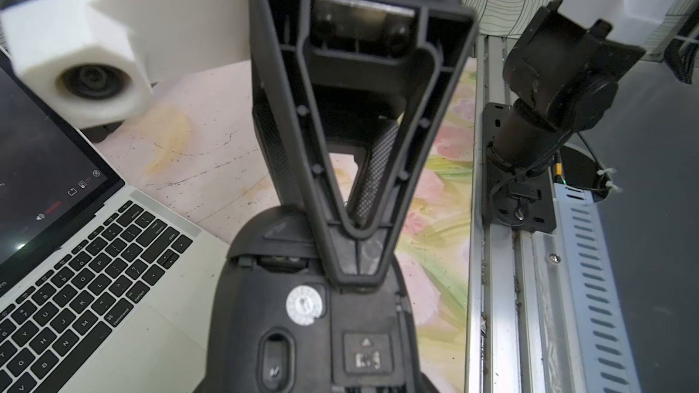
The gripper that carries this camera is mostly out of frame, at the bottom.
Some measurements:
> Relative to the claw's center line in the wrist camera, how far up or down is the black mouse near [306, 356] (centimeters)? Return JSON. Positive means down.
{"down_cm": -2.7}
